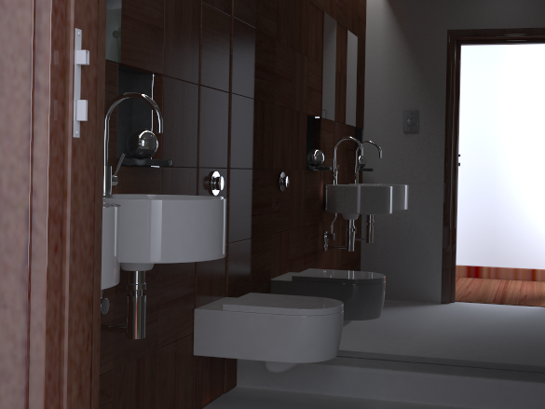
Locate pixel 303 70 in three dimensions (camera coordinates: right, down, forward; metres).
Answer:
(0.14, -0.60, 3.68)

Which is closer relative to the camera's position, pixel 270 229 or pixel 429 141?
pixel 429 141

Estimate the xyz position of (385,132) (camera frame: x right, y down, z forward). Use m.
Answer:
(0.49, -0.31, 3.58)

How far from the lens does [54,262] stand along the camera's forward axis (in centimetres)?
104

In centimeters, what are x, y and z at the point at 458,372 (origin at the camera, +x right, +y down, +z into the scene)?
(78, 70, 342)

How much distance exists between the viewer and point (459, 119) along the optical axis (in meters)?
3.48

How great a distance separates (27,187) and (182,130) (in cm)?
203

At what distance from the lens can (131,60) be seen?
266 cm

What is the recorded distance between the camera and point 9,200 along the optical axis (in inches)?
40.8

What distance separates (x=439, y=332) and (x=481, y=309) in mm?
205

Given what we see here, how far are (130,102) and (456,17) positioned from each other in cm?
146

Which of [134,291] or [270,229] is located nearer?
[134,291]

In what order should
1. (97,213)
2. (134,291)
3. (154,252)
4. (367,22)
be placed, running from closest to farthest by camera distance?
(97,213) → (154,252) → (134,291) → (367,22)

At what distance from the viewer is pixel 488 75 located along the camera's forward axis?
343cm

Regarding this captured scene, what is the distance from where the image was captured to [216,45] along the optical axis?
3.32 metres

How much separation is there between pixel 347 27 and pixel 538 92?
876 millimetres

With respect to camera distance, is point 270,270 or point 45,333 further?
point 270,270

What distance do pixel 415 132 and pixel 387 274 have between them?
63 centimetres

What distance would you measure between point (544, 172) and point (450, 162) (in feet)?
1.28

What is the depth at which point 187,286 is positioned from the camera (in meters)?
3.14

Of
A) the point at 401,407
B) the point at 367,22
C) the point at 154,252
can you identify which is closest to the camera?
the point at 154,252

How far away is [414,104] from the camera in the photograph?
11.6ft

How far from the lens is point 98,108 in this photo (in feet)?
3.81
